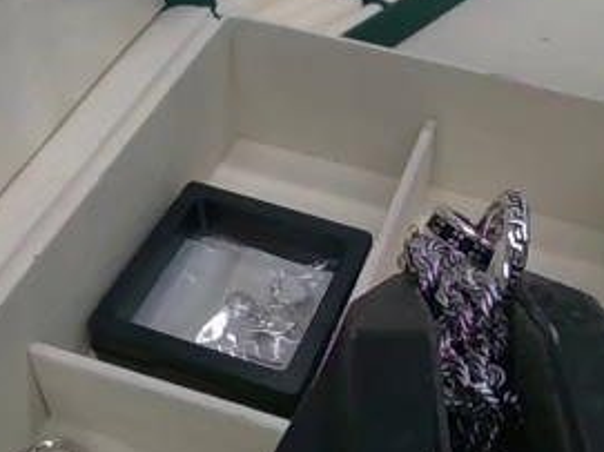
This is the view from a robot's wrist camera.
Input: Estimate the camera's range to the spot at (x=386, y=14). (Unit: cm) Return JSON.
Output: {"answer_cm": 38.8}
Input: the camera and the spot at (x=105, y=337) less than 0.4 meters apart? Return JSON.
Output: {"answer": true}
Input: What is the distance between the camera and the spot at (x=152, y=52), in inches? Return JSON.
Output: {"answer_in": 11.9}
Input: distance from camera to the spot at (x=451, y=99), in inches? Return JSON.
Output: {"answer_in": 11.9}
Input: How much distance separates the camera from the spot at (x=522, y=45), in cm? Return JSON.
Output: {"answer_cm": 40.8}
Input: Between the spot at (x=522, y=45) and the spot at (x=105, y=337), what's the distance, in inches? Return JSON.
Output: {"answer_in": 9.7}
